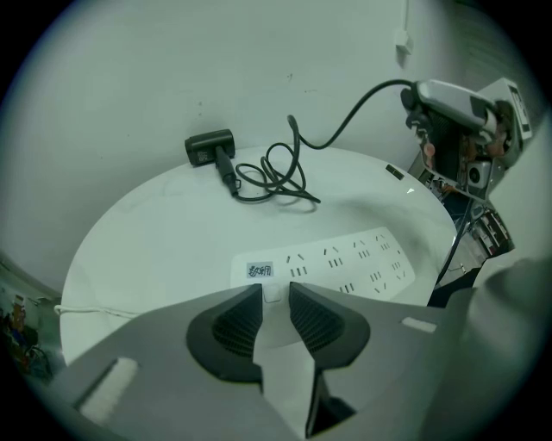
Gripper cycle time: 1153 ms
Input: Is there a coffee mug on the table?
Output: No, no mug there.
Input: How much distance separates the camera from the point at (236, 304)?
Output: 7.1 cm
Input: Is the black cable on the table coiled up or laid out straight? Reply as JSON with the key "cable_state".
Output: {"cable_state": "coiled"}
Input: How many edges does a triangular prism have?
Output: 9 edges
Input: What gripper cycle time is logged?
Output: 1153 ms
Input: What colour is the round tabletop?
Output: White
